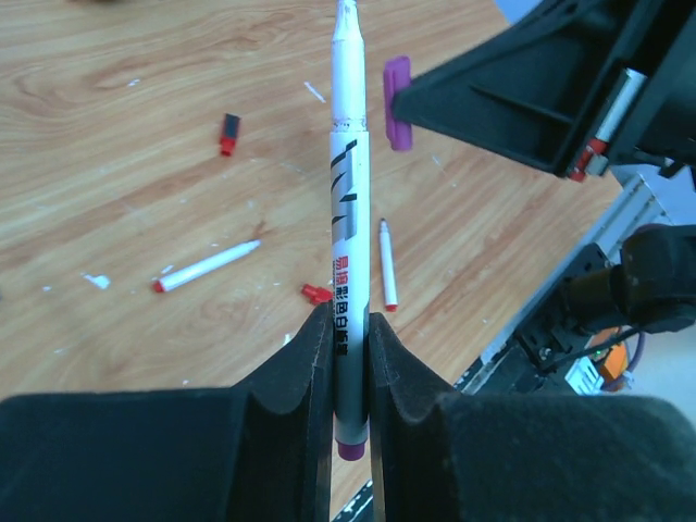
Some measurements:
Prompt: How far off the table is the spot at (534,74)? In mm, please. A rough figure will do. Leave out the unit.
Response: 212

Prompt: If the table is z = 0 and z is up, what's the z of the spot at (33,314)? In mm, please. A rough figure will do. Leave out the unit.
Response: 0

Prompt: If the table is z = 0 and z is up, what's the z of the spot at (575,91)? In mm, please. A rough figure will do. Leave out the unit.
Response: 218

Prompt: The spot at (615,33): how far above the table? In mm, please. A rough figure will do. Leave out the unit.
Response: 240

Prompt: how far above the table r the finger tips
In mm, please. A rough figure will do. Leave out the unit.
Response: 177

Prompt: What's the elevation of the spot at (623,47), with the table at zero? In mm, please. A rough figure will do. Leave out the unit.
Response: 240

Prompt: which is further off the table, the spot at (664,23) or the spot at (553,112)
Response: spot at (664,23)

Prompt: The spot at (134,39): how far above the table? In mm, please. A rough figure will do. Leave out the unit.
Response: 0

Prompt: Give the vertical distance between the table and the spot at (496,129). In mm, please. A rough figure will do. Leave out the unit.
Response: 190

